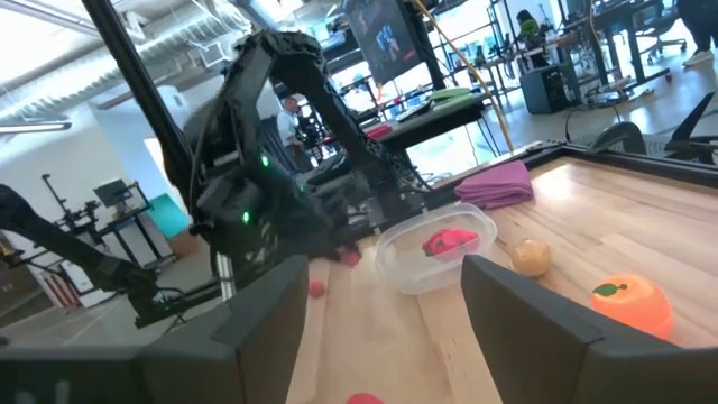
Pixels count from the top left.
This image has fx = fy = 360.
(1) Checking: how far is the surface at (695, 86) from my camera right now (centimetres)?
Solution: Depth: 307.2 centimetres.
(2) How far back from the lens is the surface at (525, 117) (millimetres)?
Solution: The surface at (525, 117) sits about 4394 millimetres away.
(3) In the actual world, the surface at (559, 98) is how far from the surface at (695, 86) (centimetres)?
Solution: I'd say 110.9 centimetres.
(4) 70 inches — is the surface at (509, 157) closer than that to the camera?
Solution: yes
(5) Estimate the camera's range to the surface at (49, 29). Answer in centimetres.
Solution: Roughly 344.7 centimetres.
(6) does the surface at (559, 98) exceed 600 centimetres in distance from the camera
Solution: no
